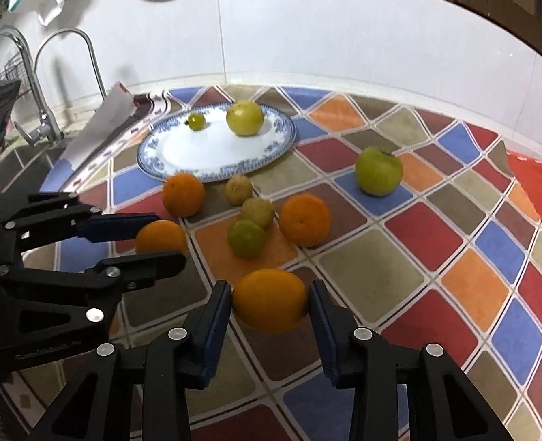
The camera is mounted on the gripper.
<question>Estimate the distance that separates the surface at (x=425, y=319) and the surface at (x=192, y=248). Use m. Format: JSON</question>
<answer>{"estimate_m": 0.195}</answer>
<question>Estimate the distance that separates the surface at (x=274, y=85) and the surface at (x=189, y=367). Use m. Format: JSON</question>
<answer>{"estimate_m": 0.410}</answer>
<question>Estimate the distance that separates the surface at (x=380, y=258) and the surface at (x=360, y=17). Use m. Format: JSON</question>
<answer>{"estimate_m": 0.349}</answer>
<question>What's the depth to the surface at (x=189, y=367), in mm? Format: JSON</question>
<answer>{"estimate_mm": 64}</answer>
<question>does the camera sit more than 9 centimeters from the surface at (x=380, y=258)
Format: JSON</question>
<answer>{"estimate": true}</answer>
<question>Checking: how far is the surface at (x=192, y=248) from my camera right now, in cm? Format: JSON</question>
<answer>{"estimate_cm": 20.2}</answer>
